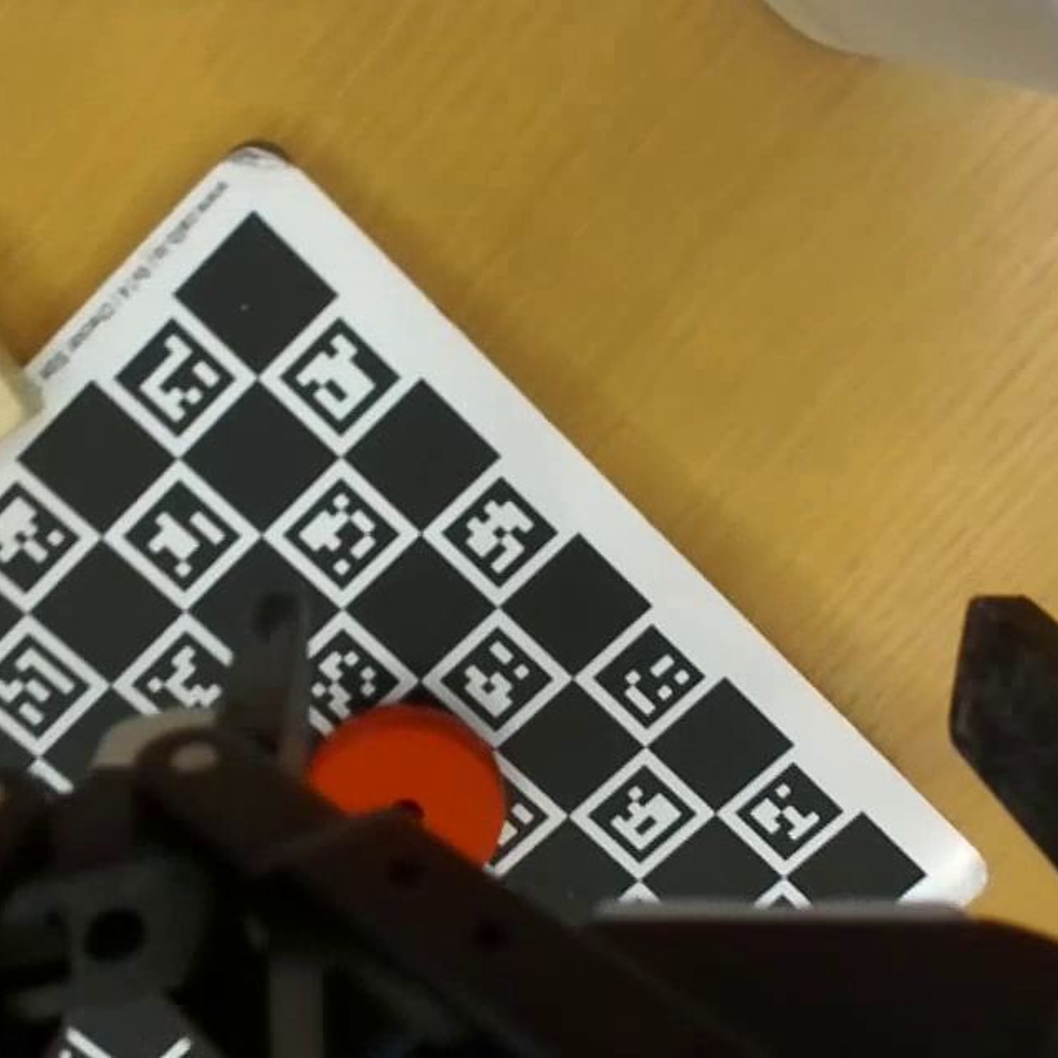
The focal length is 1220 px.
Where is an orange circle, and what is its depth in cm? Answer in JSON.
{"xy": [398, 757], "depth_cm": 21.5}
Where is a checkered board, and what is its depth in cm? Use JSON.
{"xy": [280, 439], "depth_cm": 21.0}
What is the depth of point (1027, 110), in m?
0.212
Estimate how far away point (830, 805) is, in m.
0.231
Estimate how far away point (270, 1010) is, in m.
0.100
